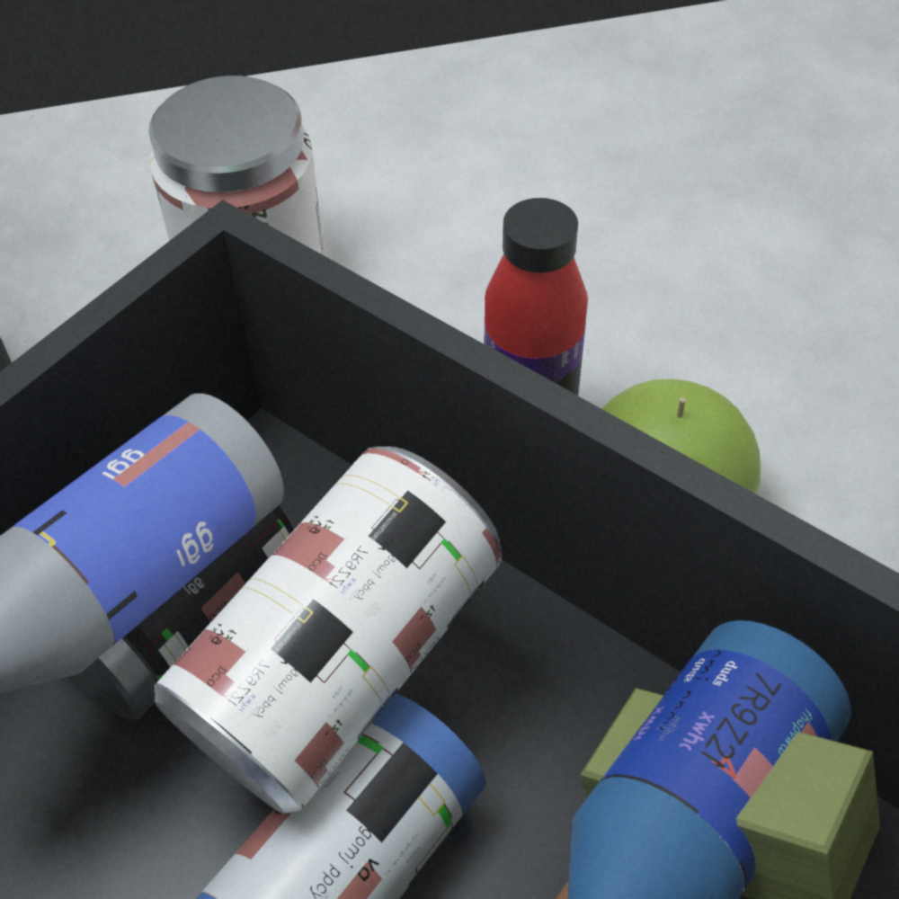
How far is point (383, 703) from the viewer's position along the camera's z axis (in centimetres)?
43.5

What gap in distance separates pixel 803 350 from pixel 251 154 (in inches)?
11.48

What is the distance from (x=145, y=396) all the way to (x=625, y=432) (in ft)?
0.692

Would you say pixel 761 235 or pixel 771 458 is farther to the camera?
pixel 761 235

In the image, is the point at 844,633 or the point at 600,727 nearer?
the point at 844,633

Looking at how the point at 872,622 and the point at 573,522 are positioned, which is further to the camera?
the point at 573,522

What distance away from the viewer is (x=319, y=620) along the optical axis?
16.39 inches

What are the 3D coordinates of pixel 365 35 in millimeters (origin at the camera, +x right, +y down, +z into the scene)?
(-144, -709, 2141)

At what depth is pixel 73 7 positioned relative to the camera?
2204mm

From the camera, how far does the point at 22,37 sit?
2152 millimetres

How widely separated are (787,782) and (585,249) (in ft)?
1.210

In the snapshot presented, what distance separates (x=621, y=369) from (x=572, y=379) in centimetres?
9.0

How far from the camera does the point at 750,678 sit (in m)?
0.407

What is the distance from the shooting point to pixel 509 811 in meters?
0.489

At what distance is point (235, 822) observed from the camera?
1.600 feet

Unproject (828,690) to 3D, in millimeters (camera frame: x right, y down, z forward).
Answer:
(125, 80, 412)

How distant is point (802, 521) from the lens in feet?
1.408
